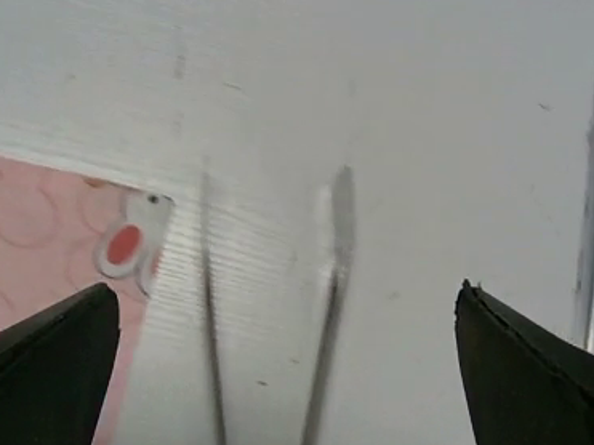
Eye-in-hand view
Range to the spot at (349, 196)? No need to be exact. Reply in plain English.
=> The camera is 377mm from the spot at (349, 196).
Measure the straight-line distance from the spot at (288, 303) to the spot at (167, 202). No need to be exact. Reply in plain English.
=> It's about 89mm.
Looking at this photo, what's the depth of the spot at (288, 303)? No need to be exact. Reply in plain English.
=> The depth is 357mm.
How far back from the lens is the spot at (167, 202)? No need to be exact. Reply in plain English.
=> The spot at (167, 202) sits about 351mm away.
please estimate depth for the spot at (429, 186)
No need to be exact. Reply in plain English.
=> Somewhere near 391mm.
